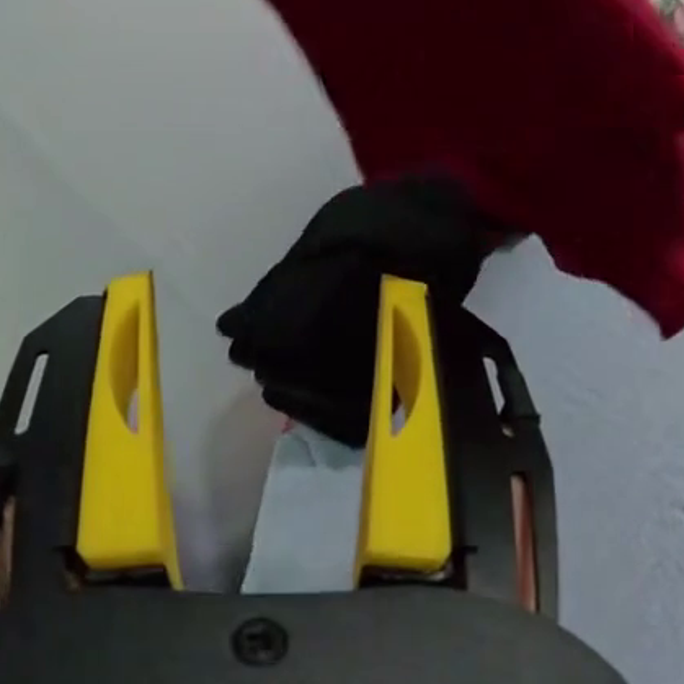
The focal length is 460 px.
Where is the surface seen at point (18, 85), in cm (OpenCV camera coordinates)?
(-69.1, -55.4, 73.5)

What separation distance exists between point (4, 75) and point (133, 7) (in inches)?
12.95

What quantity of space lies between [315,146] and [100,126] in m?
0.53

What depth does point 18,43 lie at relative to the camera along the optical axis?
694 mm

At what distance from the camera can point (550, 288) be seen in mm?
644

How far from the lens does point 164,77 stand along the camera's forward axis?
34.22 inches

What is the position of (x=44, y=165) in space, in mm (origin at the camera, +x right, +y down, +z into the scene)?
(-660, -391, 838)

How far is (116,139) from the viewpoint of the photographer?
0.88 meters

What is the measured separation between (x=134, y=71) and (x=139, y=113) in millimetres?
99

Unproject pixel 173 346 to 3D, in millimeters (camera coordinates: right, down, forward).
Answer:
(-431, 16, 1129)

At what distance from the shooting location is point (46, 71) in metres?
0.75

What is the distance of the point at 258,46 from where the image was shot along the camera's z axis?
3.016 feet

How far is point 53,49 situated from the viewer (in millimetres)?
735

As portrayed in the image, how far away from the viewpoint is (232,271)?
1126mm

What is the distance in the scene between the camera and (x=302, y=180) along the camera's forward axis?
1.10 m
